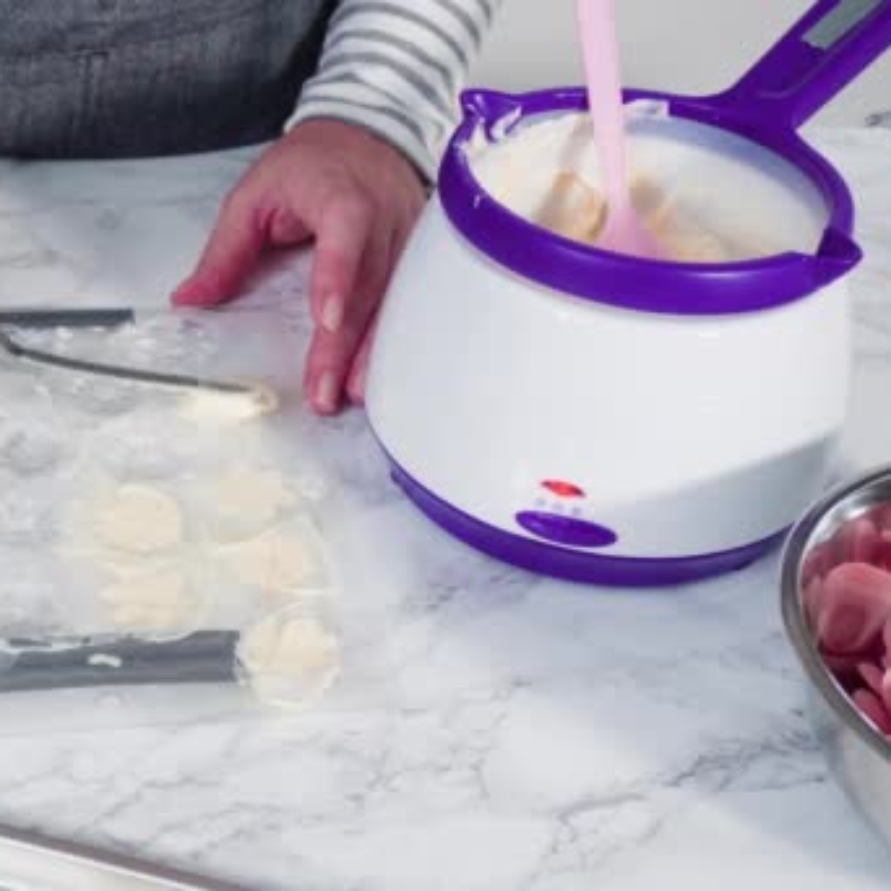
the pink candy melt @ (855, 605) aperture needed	2.8 centimeters.
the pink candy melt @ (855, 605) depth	71.8 centimeters.
